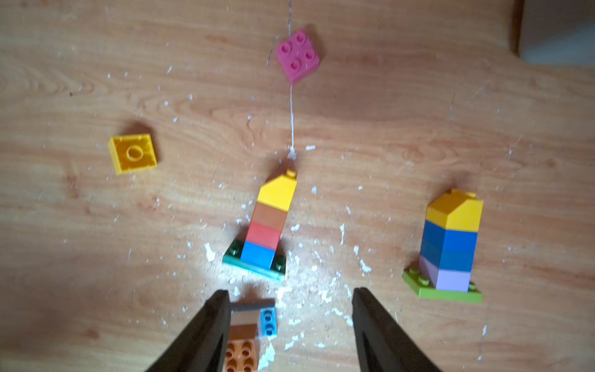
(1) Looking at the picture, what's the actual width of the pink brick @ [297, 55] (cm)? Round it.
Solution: 3 cm
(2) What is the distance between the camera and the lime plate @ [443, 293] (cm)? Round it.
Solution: 21 cm
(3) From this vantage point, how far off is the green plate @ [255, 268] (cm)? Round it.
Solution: 21 cm
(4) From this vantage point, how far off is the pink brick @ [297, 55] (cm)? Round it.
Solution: 20 cm
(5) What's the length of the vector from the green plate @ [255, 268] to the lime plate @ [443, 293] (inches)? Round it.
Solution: 7 in
